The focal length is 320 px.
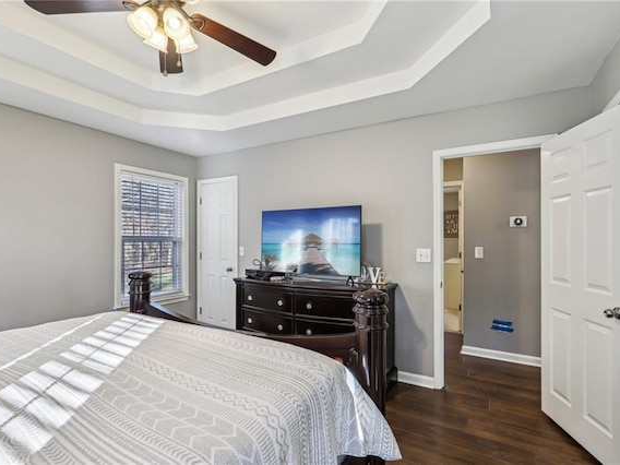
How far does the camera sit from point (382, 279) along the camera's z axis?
2.99 m

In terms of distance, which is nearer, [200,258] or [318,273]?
[318,273]

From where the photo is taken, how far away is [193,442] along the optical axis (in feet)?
2.57

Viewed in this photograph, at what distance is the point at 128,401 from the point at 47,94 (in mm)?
2716

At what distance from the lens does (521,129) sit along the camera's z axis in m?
2.59

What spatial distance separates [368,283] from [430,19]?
2047 mm

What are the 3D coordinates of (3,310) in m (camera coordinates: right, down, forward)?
(-2.57, 0.66, 2.77)

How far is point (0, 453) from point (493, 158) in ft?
13.5

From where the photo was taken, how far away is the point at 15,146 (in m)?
2.86

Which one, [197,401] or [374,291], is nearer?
[197,401]

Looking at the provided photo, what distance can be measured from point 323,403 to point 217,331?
2.52 feet

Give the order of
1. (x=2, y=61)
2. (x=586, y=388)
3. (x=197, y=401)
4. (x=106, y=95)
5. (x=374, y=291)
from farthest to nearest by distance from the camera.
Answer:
(x=106, y=95) > (x=2, y=61) > (x=586, y=388) > (x=374, y=291) > (x=197, y=401)

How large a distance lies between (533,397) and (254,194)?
3.43 m

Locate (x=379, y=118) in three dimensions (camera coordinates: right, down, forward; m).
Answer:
(0.66, -1.08, 3.04)

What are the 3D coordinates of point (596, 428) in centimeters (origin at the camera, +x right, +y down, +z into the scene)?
(170, 116, 187)

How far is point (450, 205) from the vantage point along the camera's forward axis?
250 inches

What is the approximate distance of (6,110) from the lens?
9.14 feet

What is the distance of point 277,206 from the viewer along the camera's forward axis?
12.6 feet

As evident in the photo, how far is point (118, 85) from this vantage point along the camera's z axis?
107 inches

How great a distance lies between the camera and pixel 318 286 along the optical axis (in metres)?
2.92

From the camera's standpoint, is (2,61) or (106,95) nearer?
(2,61)

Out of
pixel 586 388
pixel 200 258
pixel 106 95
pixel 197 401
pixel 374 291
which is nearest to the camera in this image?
pixel 197 401

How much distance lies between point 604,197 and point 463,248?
2002 millimetres
